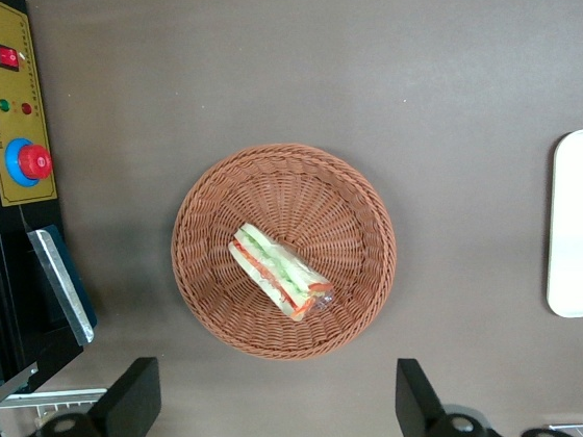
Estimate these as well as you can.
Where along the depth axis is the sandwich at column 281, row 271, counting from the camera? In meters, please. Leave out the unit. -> 0.489
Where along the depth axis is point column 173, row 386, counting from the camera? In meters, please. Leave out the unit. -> 0.636
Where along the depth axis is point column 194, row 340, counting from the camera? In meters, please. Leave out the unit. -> 0.618
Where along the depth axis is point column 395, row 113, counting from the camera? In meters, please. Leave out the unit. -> 0.533
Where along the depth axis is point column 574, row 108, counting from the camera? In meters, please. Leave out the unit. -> 0.514
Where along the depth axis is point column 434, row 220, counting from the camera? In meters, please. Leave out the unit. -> 0.555
